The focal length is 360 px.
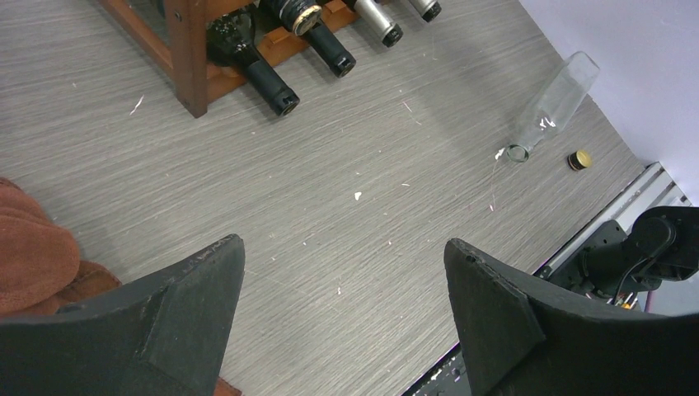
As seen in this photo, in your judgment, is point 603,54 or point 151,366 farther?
point 603,54

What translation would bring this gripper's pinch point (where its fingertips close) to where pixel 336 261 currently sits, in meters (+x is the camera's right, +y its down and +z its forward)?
(-0.010, 0.044, 0.214)

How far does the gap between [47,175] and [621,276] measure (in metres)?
0.597

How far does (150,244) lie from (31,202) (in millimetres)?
87

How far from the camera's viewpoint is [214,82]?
1.190ft

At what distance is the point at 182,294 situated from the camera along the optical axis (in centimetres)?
9.5

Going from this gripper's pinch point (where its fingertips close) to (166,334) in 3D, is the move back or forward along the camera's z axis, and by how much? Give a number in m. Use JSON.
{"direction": "back", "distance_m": 0.063}

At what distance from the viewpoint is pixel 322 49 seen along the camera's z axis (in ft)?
1.325

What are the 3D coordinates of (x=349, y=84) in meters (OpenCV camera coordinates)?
(0.000, -0.146, 0.448)

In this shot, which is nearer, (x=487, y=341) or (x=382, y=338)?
(x=487, y=341)

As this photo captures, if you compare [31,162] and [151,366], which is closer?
[151,366]

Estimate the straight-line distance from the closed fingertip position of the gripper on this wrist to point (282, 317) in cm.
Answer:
20.8

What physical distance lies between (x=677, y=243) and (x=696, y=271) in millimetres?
31

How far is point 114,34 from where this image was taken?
1.201 ft

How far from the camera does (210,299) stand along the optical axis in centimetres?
11.3

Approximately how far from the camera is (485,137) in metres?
0.500

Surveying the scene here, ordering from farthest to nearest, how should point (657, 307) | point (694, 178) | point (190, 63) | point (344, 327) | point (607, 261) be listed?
point (694, 178) → point (657, 307) → point (607, 261) → point (344, 327) → point (190, 63)

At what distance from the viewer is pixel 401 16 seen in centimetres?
52.8

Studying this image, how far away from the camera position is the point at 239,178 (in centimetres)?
35.8

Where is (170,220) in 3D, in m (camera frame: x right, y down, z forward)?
(-0.163, 0.019, 0.323)

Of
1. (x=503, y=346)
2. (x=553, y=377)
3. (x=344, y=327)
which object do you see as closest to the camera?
(x=553, y=377)

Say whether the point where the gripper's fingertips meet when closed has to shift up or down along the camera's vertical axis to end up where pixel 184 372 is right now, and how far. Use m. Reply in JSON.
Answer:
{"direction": "down", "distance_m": 0.029}

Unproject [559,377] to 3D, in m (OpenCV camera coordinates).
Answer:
(0.040, 0.034, 0.068)

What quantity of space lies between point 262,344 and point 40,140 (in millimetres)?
264

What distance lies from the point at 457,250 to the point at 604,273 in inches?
16.21

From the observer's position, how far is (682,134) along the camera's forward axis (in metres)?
0.584

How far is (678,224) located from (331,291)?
14.31 inches
